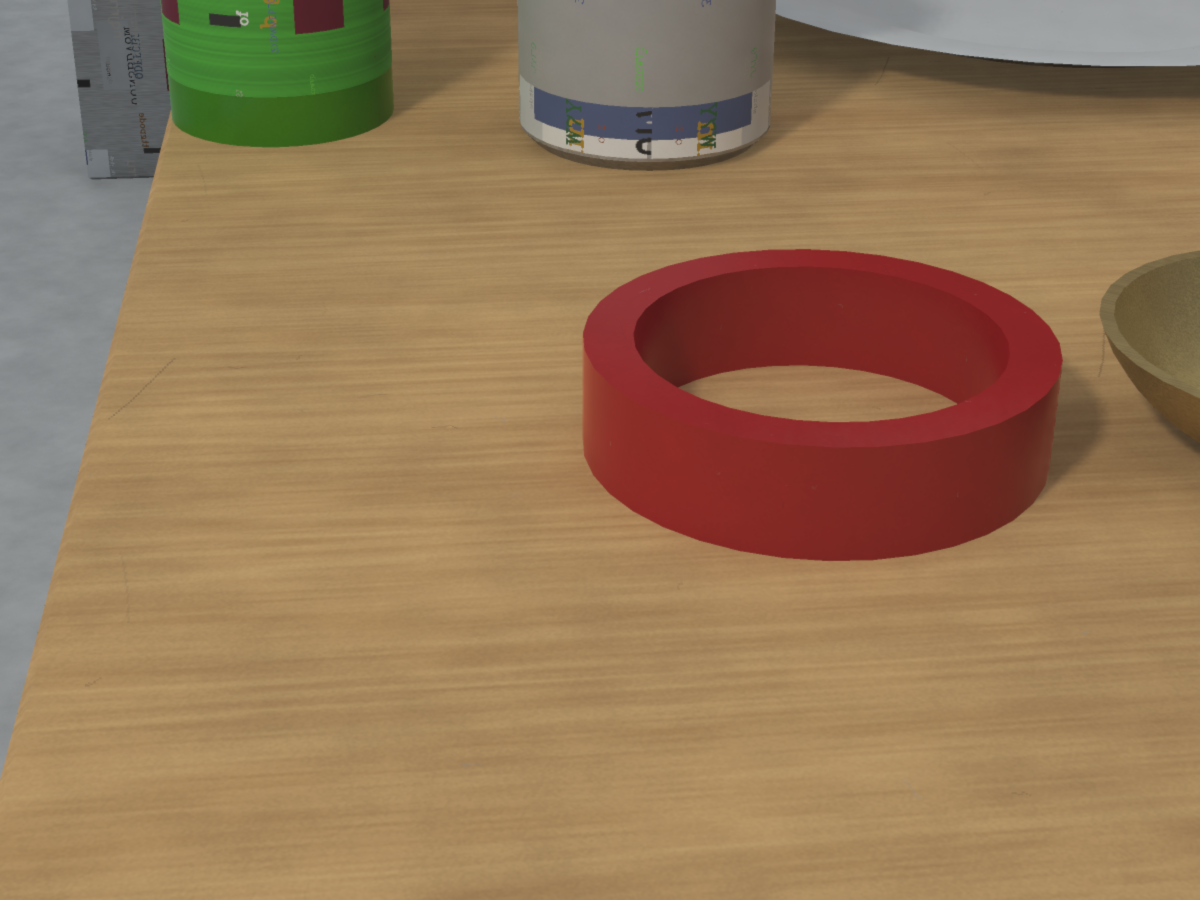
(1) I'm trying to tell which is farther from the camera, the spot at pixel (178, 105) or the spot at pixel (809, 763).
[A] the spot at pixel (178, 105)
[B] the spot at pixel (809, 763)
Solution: [A] the spot at pixel (178, 105)
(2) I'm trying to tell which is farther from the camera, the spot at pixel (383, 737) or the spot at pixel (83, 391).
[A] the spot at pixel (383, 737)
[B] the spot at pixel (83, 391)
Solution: [B] the spot at pixel (83, 391)
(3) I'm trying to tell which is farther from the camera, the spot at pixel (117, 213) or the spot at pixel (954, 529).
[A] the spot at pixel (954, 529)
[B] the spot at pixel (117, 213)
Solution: [B] the spot at pixel (117, 213)
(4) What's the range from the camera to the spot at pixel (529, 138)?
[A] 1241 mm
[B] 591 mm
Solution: [B] 591 mm
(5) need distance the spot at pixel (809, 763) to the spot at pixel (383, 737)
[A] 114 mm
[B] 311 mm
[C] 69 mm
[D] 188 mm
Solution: [C] 69 mm
